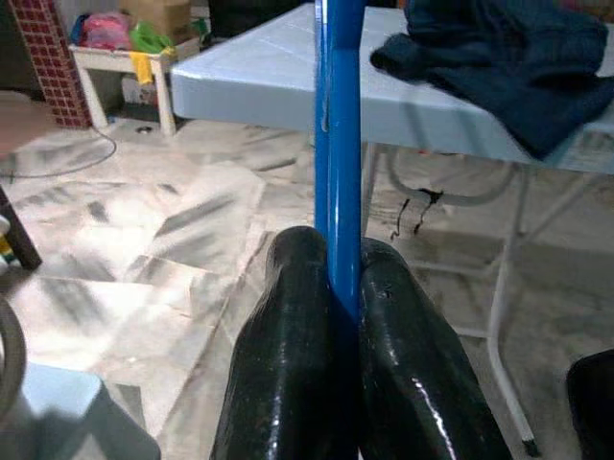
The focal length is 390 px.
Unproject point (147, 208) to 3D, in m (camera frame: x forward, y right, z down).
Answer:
(1.396, -0.587, -0.076)

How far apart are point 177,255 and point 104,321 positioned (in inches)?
11.21

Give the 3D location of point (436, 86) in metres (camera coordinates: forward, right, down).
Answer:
(0.355, 0.115, -0.131)

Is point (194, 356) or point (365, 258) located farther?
point (194, 356)

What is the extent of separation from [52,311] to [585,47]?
3.917ft

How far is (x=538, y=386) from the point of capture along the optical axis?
0.910 m

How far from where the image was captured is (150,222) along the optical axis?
1323mm

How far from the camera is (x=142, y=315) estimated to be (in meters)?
1.014

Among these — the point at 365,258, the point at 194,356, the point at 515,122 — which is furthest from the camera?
the point at 194,356

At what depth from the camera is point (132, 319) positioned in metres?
1.002

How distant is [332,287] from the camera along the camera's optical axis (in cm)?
7.4

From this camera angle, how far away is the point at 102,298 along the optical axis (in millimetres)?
1053

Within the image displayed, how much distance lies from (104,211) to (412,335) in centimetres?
150.9

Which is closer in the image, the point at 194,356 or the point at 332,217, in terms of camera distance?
the point at 332,217

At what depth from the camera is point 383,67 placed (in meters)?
0.386

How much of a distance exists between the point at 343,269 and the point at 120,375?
982mm

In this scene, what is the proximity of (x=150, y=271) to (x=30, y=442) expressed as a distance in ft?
2.162

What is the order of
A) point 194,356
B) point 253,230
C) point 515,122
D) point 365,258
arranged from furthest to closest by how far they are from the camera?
point 253,230
point 194,356
point 515,122
point 365,258

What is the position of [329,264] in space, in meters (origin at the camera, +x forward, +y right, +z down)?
(0.076, 0.004, 0.007)

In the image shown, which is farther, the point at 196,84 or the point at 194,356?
the point at 194,356

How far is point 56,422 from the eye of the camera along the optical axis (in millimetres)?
529

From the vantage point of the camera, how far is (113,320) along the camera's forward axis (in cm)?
99.9

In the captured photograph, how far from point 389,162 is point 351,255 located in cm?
78.2
